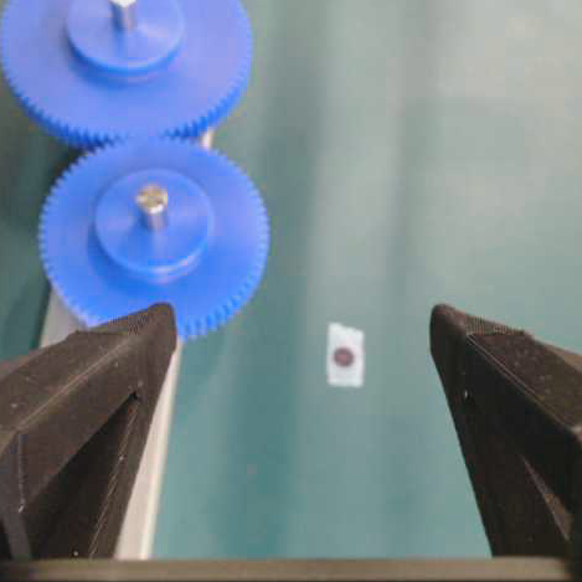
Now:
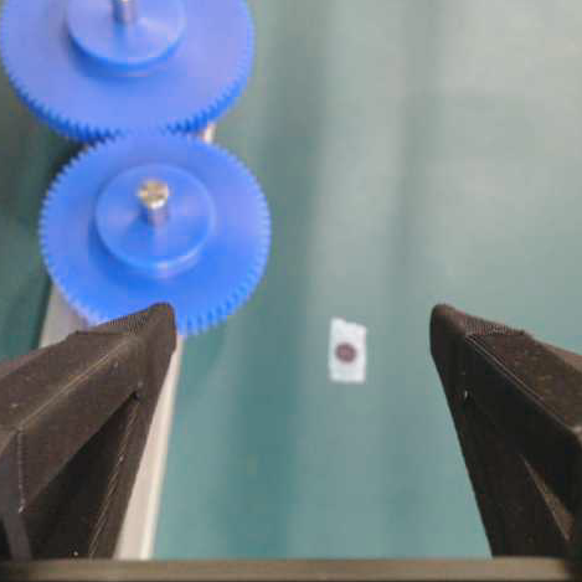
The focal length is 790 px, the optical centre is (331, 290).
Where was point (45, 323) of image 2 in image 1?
[44, 326]
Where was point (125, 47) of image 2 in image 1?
[125, 53]
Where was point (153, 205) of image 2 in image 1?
[152, 210]
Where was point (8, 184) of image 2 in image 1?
[7, 189]
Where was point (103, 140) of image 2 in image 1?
[102, 146]
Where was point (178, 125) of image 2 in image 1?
[176, 131]
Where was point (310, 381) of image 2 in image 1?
[309, 384]
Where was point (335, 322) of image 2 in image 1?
[333, 326]
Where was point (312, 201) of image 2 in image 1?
[310, 206]
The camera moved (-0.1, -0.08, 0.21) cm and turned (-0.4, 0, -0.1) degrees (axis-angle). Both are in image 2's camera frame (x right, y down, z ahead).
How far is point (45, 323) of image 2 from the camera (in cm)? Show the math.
Same point in image 1: (44, 326)
Lens distortion: small
Corrected for the turn = (44, 326) rotated by (0.4, 0, 0.1) degrees = (44, 320)
Shift in y = 320 - 323 = -3 px, too small to triangulate
Estimated depth ≈ 36.4 cm
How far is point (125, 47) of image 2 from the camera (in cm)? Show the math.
Same point in image 1: (125, 53)
Lens distortion: small
Corrected for the turn = (125, 53) rotated by (0.4, 0, 0.1) degrees = (125, 47)
Shift in x = 125 - 125 = 0 px, too small to triangulate
Estimated depth ≈ 36.1 cm
